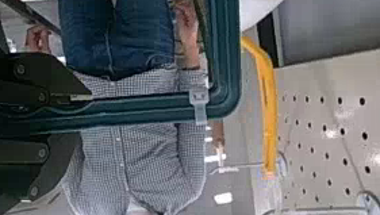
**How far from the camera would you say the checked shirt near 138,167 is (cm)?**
91.9 cm from the camera.

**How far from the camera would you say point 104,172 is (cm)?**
92.5 cm from the camera.

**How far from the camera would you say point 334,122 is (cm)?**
27.0 cm from the camera.

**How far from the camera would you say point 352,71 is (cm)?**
23.6 cm from the camera.

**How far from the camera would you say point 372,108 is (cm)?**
21.9 cm from the camera.

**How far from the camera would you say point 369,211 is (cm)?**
23.2 cm from the camera.

